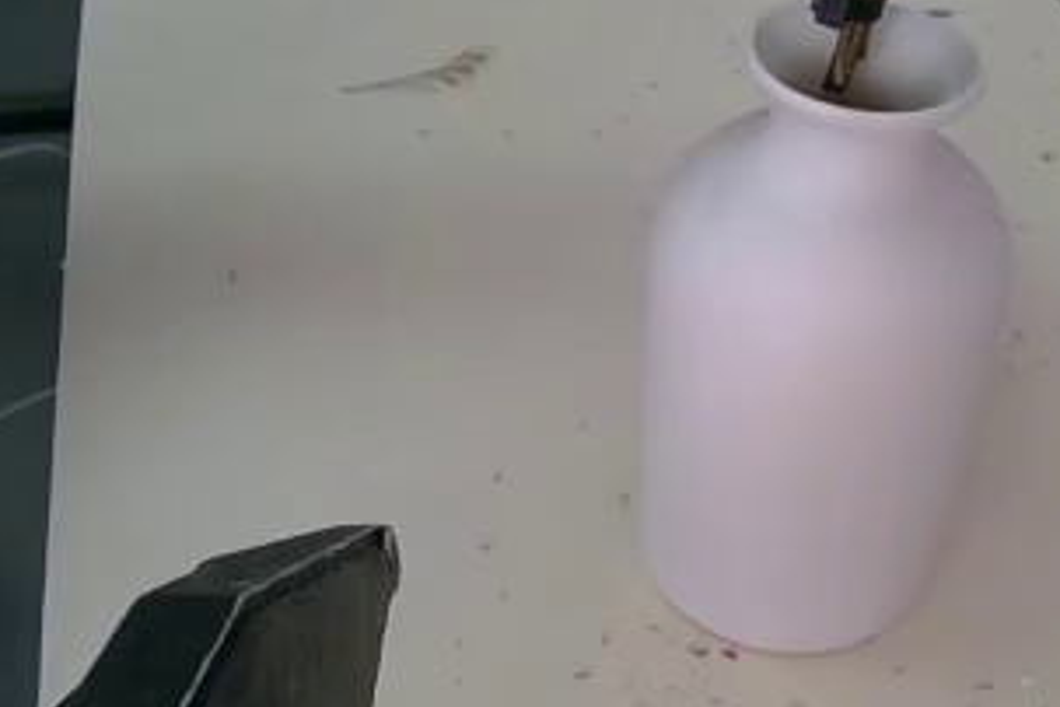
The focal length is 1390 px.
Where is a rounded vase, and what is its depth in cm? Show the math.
Position in the image: (823, 369)
Endpoints: (644, 324), (1004, 335)
Apparent span = √((1004 − 644)² + (335 − 324)²) = 360 px
Physical span ≈ 7.6 cm
Depth = focal length × physical span / apparent span = 1390 × 7.6 / 360 = 29.3 cm
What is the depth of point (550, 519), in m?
0.359
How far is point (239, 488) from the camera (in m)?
0.357
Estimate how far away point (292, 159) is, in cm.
46.9
